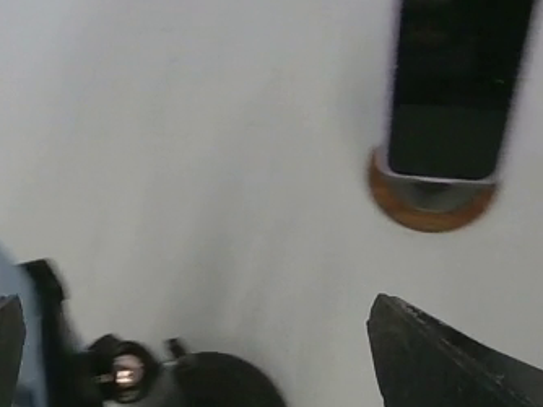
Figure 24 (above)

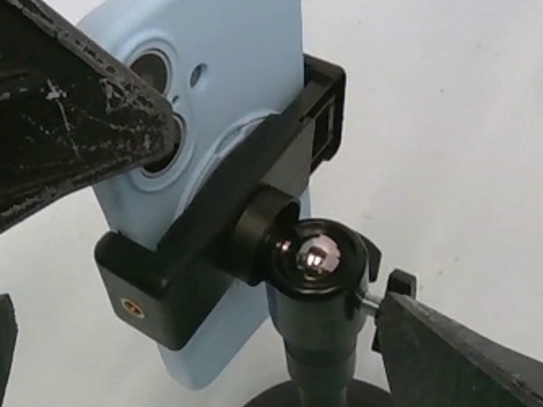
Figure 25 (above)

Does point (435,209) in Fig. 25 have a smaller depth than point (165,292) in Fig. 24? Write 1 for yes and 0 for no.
1
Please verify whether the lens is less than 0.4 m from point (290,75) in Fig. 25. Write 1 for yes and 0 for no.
1
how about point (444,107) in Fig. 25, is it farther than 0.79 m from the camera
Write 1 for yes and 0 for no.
0
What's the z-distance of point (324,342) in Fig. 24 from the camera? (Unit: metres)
Approx. 0.435 m.
